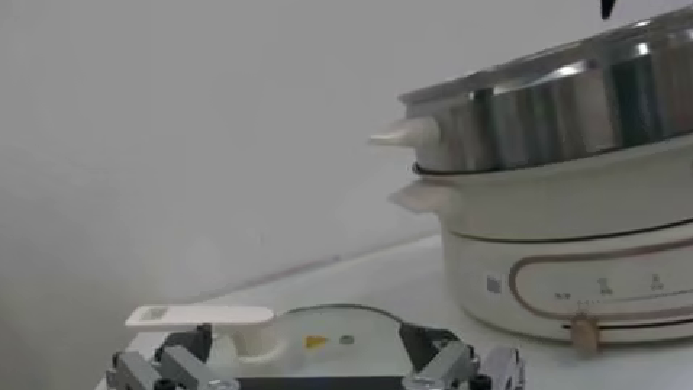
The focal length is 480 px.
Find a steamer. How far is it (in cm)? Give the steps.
Pixel: (570, 102)
Opposite edges: (551, 48), (631, 342)
Span in the image = √((631 − 551)² + (342 − 48)²) = 305 px
True span ≈ 21.0 cm
Distance = focal length × true span / span in the image = 480 × 21.0 / 305 = 33.0 cm
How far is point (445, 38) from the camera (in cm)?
69.8
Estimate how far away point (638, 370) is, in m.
0.325
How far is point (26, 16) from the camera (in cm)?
71.8
